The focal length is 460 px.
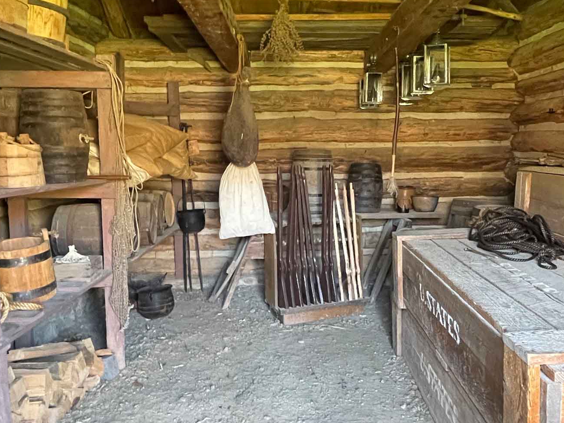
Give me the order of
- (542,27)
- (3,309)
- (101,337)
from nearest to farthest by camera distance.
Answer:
1. (3,309)
2. (101,337)
3. (542,27)

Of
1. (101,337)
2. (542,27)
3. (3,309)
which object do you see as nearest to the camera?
(3,309)

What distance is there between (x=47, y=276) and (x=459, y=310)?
6.62ft

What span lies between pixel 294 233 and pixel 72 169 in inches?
78.8

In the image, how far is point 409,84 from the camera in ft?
12.5

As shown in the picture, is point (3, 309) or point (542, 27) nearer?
point (3, 309)

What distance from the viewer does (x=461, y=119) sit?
471 centimetres

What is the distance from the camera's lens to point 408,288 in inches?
113

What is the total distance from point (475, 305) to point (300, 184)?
2.57 m

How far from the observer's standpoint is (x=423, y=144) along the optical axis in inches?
187

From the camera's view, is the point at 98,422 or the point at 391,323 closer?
the point at 98,422

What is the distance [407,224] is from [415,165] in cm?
69

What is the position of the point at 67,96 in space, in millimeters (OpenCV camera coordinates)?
(-1193, -645, 2699)

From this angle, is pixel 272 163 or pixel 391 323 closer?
pixel 391 323

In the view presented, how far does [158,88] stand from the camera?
476cm

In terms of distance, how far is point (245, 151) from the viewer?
396 cm

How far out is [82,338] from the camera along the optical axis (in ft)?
10.8

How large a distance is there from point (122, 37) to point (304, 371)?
3623mm

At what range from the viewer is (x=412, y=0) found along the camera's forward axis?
2761mm

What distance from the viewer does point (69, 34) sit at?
13.3 ft

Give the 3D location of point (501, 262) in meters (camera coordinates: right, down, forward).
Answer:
(1.14, 0.26, 2.33)

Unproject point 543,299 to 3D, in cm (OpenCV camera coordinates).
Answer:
(103, 35, 175)

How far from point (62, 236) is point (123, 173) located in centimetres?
59
